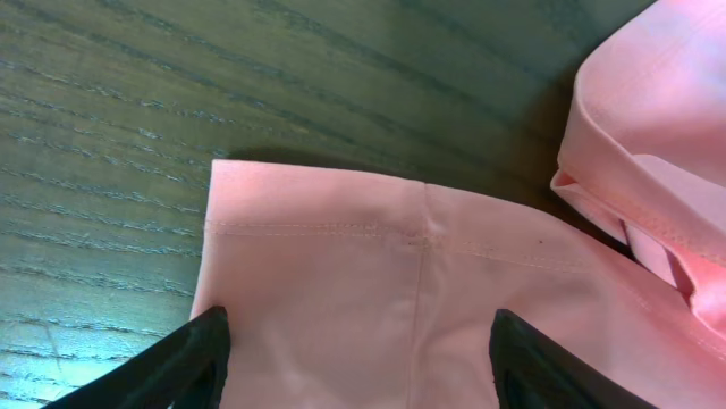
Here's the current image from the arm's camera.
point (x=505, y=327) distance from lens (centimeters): 8.6
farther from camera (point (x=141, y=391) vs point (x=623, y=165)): point (x=623, y=165)
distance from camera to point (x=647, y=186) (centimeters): 9.3
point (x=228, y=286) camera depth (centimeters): 9.9
